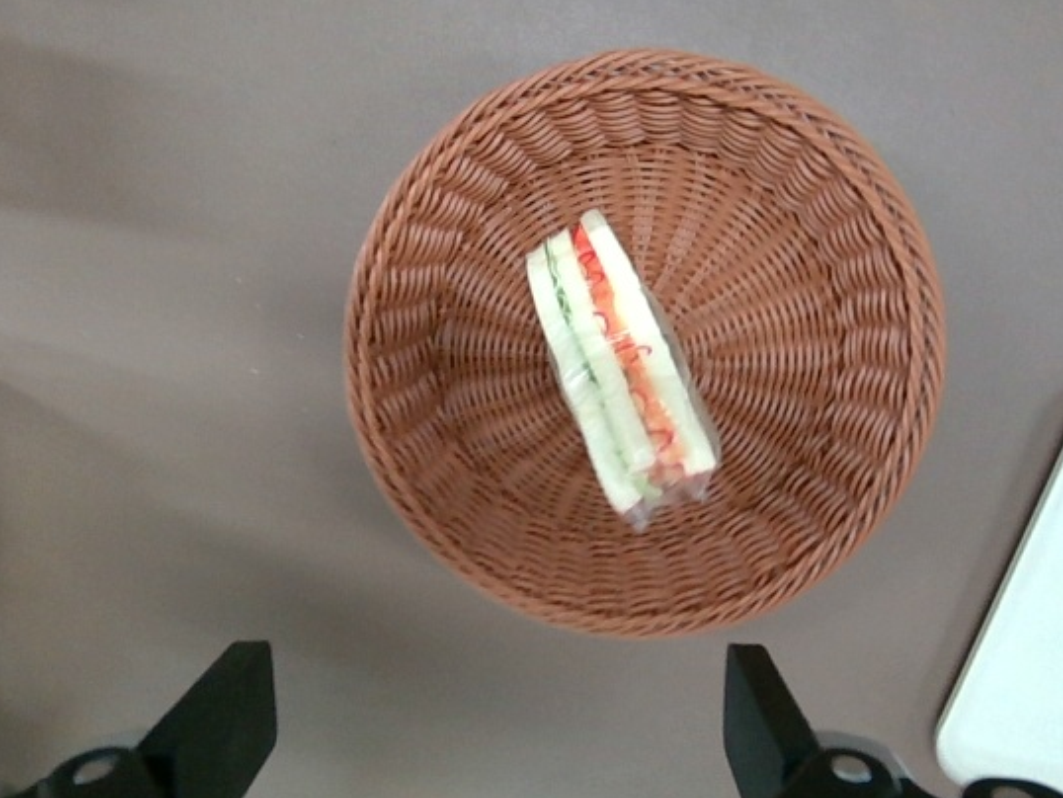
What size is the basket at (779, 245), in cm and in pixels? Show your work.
Physical span ≈ 28.8 cm
Edges: (346, 342), (943, 342)
Span in pixels = 943 − 346 = 597 px
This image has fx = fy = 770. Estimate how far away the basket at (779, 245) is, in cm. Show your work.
Distance = focal length × physical span ÷ span in pixels = 770 × 28.8 ÷ 597 = 37.1 cm
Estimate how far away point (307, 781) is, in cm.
52.2
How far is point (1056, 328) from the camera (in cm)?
40.7
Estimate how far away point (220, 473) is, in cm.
46.7
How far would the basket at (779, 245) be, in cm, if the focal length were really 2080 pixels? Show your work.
Distance = focal length × physical span ÷ span in pixels = 2080 × 28.8 ÷ 597 = 100.3 cm
